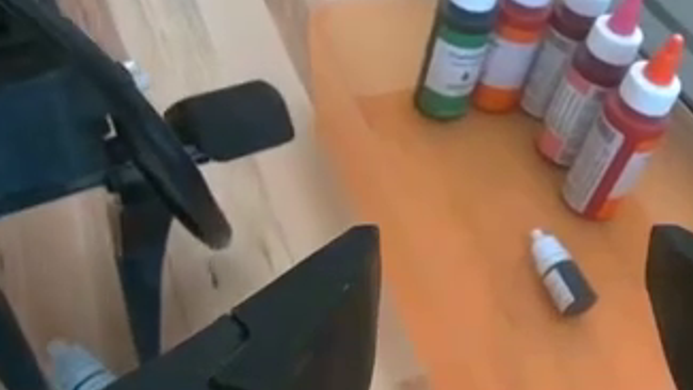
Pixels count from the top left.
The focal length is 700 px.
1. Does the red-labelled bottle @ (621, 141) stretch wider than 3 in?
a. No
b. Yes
a.
